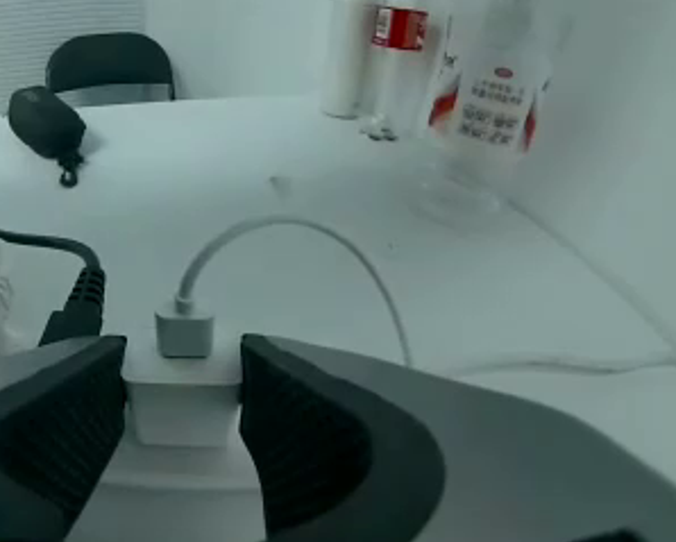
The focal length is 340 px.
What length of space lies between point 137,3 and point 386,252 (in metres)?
1.235

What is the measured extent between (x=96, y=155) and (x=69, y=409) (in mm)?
323

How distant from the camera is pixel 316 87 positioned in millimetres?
582

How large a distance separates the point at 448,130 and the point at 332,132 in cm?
19.5

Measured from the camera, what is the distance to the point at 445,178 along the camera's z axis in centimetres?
32.0

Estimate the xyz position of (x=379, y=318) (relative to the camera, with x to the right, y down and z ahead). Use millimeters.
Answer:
(26, 29, 232)

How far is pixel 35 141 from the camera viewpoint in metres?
0.237

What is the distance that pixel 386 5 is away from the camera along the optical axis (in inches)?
13.51

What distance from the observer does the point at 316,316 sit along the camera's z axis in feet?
0.722

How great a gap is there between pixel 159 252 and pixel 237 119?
280mm

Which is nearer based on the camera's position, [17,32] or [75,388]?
[75,388]

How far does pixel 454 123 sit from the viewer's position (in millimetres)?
275

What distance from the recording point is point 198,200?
269mm

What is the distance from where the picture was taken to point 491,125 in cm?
26.2

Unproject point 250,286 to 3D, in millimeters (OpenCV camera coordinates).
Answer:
(-55, 11, 222)

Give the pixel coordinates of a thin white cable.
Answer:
[257,223]

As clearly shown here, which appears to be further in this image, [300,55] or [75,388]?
[300,55]

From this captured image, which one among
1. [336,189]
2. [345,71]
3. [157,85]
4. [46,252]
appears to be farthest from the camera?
[157,85]
